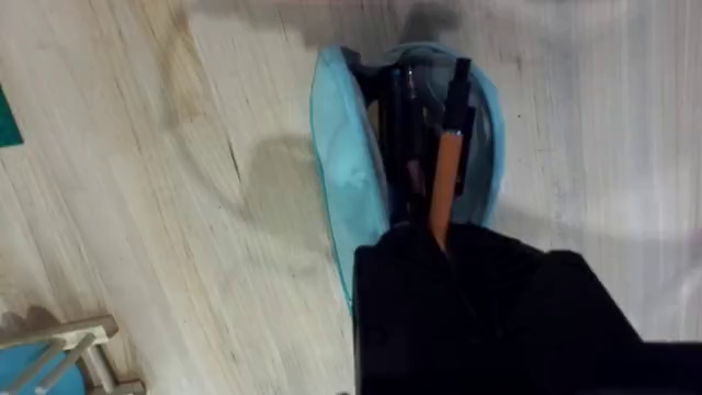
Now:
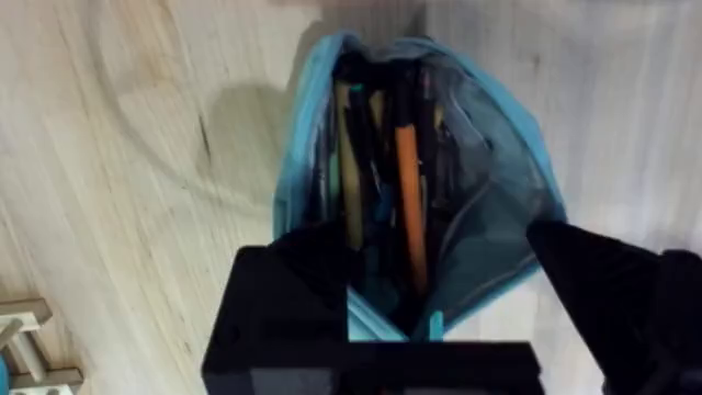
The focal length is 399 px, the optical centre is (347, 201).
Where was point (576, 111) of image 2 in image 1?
[565, 102]
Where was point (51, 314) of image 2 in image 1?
[117, 328]
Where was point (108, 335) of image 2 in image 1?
[163, 346]
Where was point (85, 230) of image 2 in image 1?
[141, 251]
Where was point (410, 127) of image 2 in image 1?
moved
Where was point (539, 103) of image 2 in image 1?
[527, 99]
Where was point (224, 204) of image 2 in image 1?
[254, 218]
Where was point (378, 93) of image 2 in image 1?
[376, 102]
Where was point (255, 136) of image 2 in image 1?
[276, 155]
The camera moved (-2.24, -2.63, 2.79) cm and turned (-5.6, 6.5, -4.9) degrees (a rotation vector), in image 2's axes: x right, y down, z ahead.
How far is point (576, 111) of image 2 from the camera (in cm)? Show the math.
Match in image 1: (565, 102)
Lens distortion: small
Without the rotation = (565, 102) rotated by (5.6, -6.5, 4.9) degrees = (523, 83)
Parallax in x = 523 − 576 = -53 px
Pixels from centre = 523 − 347 = 176 px
Depth = (focal length × move right − pixels from centre × move ahead) ÷ parallax = (399 × (-2.24) − 176 × 2.79) ÷ (-53) = (-893.76 − 491.04) ÷ (-53) = -1384.8 ÷ (-53) = 26.1 cm
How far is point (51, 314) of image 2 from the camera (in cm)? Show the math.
Match in image 1: (117, 328)
Lens distortion: small
Without the rotation = (117, 328) rotated by (5.6, -6.5, 4.9) degrees = (50, 271)
Parallax in y = 271 − 314 = -43 px
Pixels from centre = 271 − 201 = 70 px
Depth = (focal length × move down − pixels from centre × move ahead) ÷ parallax = (399 × (-2.63) − 70 × 2.79) ÷ (-43) = (-1049.37 − 195.3) ÷ (-43) = -1244.67 ÷ (-43) = 28.9 cm
